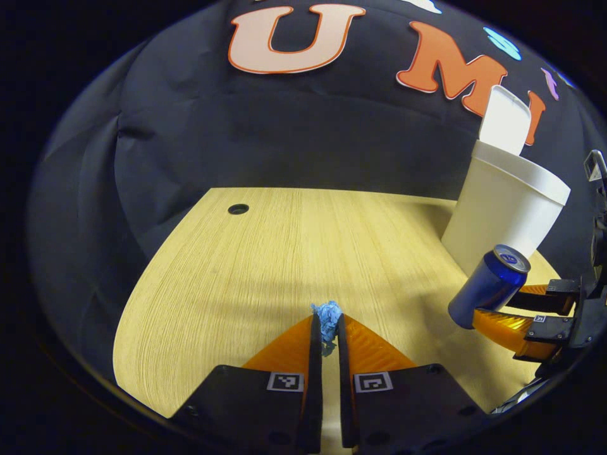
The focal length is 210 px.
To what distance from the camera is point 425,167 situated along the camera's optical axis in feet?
1.670

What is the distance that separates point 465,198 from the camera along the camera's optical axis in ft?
1.110

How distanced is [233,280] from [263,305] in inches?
3.02

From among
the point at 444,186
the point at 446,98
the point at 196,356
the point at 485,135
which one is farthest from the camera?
the point at 444,186

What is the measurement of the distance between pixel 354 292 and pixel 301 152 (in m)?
0.409

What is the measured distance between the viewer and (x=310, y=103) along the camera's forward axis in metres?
0.399

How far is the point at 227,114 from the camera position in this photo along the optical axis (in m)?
0.414

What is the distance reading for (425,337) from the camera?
231mm

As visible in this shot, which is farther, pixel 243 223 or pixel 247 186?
pixel 247 186

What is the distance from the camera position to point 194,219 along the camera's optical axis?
467mm

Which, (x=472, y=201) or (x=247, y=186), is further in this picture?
(x=247, y=186)

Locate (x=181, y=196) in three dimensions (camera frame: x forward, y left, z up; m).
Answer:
(0.506, 0.357, 0.101)

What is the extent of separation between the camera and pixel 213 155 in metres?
0.498

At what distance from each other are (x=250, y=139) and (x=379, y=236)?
426 millimetres

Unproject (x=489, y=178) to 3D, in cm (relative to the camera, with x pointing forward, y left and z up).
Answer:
(25.4, -35.1, 11.3)

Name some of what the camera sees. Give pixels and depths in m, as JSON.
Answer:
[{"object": "wooden desktop", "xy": [279, 253], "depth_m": 0.392}]

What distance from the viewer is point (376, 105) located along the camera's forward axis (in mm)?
390

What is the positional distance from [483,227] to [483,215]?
0.028 m
